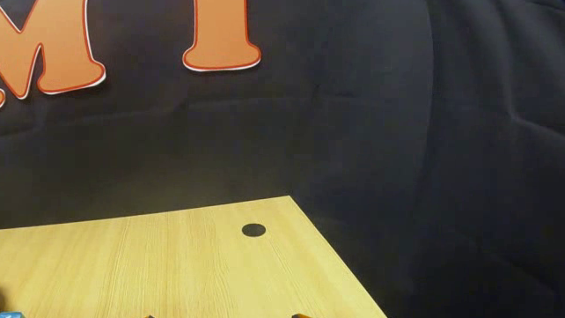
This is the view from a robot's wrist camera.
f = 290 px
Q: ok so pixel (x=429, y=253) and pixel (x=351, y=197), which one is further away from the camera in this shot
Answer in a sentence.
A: Pixel (x=351, y=197) is further away.
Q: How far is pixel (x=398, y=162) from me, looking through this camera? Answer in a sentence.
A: The camera is 69.0 cm from pixel (x=398, y=162).
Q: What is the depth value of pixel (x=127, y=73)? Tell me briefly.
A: Roughly 47.9 cm.
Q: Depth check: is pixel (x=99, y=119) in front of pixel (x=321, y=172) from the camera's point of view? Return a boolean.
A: true
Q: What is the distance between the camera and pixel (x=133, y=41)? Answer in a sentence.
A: The camera is 45.7 cm from pixel (x=133, y=41).
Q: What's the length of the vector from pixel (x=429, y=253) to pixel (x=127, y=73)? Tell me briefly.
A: Looks like 84.8 cm.
